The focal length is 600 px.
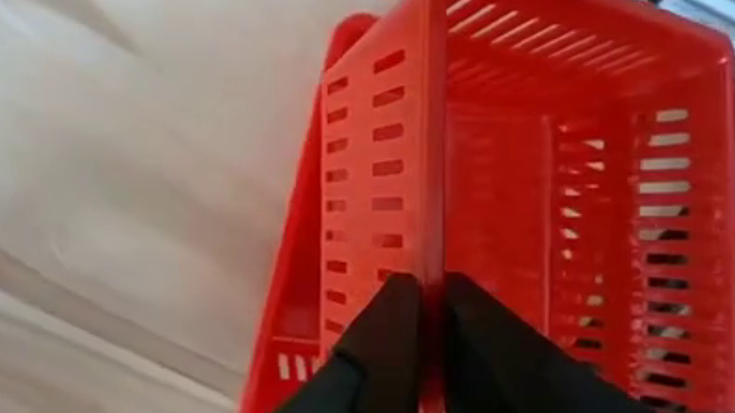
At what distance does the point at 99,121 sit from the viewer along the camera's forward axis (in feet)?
0.746

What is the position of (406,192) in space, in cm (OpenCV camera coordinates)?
(0.8, -0.3, 11.8)

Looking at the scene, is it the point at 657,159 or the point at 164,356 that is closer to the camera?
the point at 657,159

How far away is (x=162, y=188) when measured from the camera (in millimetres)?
242

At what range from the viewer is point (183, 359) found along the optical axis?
270 mm

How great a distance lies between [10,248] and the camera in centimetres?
23.4

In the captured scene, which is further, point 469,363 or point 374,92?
point 374,92

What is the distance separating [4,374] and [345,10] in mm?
205

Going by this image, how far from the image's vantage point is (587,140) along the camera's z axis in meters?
0.202

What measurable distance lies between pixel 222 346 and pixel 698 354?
191 millimetres

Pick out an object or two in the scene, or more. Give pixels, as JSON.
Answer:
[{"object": "red mesh basket", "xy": [577, 177]}]

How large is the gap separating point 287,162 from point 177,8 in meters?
0.072

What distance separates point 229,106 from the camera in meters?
0.238

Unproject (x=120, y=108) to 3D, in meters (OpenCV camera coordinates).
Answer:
(-0.093, -0.037, 0.228)

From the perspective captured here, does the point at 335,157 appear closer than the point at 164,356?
Yes

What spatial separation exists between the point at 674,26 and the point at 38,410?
0.914 feet

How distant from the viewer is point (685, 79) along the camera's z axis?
177mm

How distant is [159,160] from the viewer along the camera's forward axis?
238mm
